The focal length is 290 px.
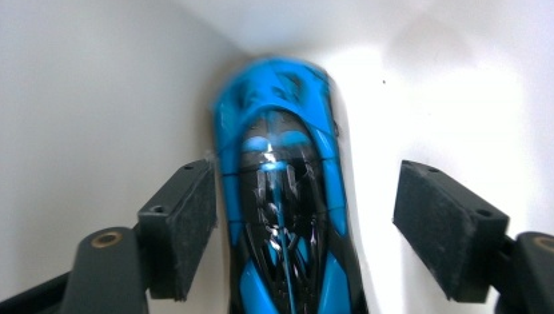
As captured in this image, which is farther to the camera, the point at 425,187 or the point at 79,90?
the point at 79,90

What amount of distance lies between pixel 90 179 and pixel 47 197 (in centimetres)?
3.7

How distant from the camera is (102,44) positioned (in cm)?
21.6

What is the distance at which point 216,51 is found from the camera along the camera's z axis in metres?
0.199

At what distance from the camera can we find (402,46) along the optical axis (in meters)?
0.177

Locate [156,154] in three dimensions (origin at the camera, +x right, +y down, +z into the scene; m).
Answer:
(-0.082, -0.002, 0.198)

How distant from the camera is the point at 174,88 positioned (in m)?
0.201

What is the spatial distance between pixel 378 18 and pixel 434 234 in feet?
0.494

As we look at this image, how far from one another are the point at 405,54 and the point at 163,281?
0.577ft

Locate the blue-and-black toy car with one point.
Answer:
[282, 197]

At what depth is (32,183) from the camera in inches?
8.40

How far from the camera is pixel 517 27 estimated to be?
0.166m

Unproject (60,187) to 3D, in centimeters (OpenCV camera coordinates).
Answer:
(-15.6, 2.2, 20.9)

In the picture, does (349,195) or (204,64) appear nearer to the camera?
(349,195)

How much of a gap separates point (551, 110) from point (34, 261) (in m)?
0.342

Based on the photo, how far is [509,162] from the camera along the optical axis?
15.8 centimetres

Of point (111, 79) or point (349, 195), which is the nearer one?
point (349, 195)

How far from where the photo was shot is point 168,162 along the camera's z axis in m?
0.196
